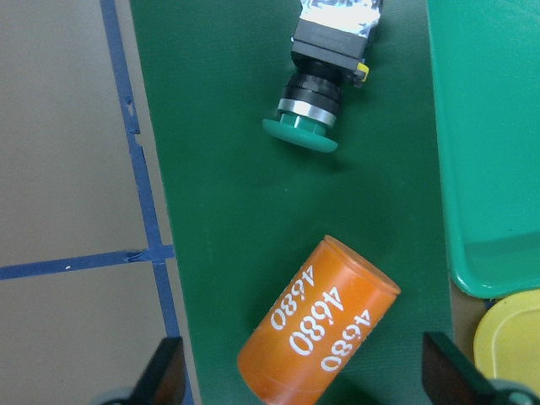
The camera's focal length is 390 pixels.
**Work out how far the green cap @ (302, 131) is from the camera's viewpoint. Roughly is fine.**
19 centimeters

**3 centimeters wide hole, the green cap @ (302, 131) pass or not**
yes

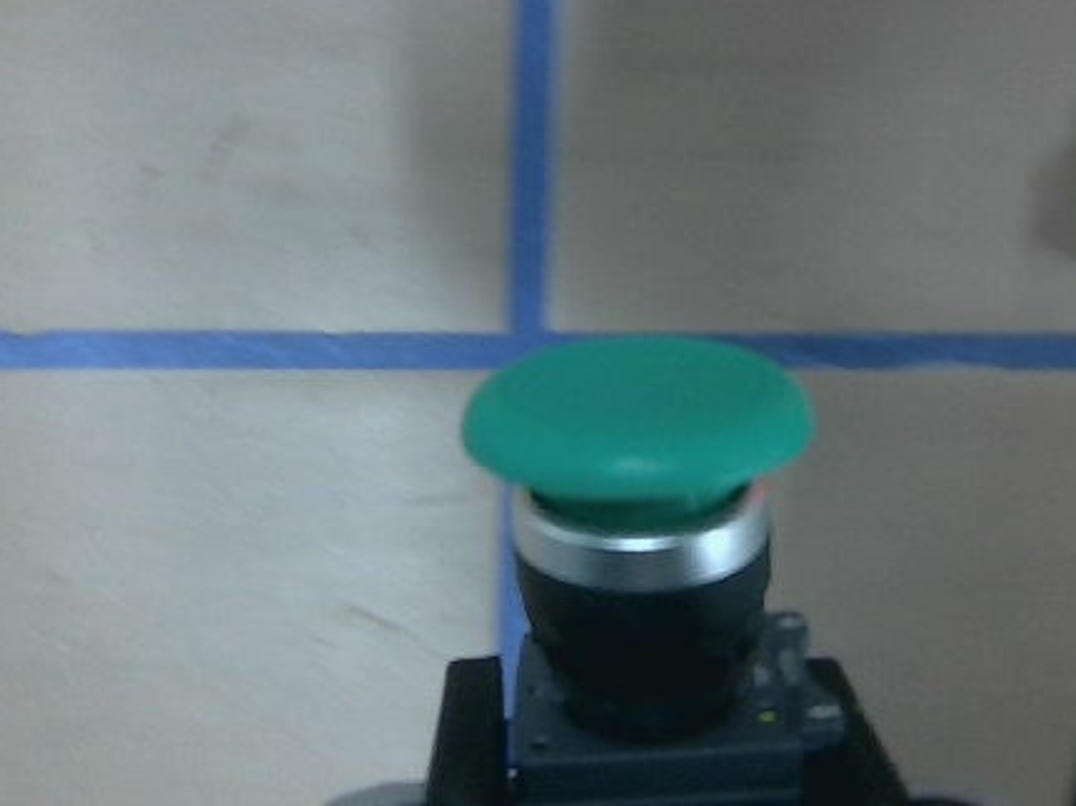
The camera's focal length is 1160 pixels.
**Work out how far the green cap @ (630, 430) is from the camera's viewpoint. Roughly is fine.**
13 centimeters

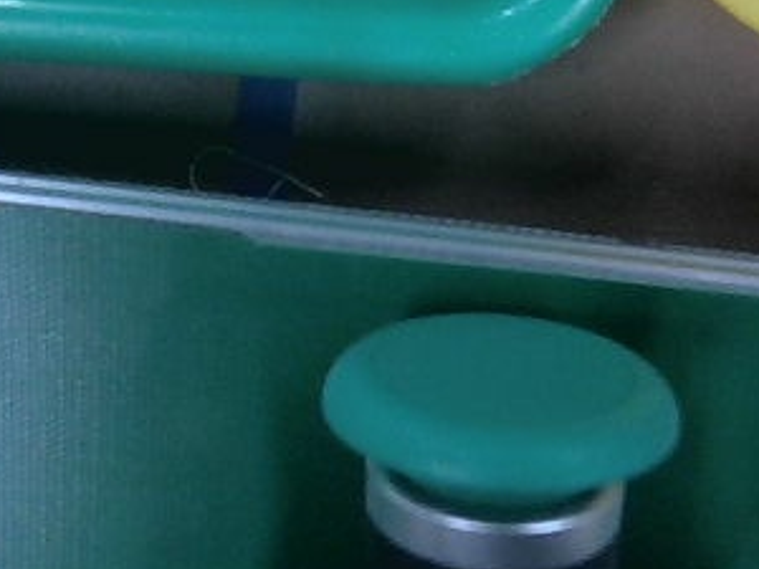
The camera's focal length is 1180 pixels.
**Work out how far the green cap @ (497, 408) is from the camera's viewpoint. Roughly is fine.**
13 centimeters

